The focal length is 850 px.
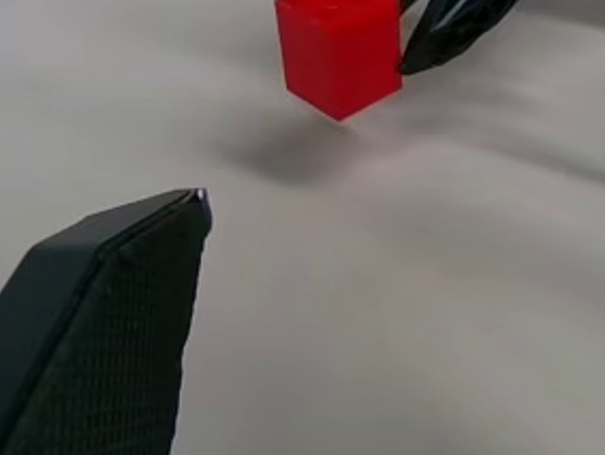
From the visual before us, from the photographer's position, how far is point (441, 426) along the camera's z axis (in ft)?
0.76

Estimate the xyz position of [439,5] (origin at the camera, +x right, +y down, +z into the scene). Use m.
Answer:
(0.048, -0.079, 0.291)

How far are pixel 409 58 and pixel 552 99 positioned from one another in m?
0.07

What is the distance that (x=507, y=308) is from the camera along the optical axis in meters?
0.26

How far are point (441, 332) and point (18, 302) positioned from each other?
19.4 centimetres

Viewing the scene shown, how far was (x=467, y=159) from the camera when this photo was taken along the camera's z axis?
1.020 ft

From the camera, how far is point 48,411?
0.220 ft

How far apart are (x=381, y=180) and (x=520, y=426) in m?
0.11

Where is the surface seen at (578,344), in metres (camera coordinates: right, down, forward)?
(0.081, 0.035, 0.243)

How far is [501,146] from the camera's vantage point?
1.030 ft

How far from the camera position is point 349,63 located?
273mm

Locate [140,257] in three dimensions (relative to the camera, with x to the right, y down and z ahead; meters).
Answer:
(-0.015, 0.003, 0.085)

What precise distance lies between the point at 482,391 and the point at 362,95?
0.11m

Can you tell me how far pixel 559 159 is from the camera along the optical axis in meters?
0.30

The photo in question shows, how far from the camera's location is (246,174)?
0.32 meters

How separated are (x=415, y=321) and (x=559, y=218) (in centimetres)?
6.5

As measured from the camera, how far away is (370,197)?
0.999 feet
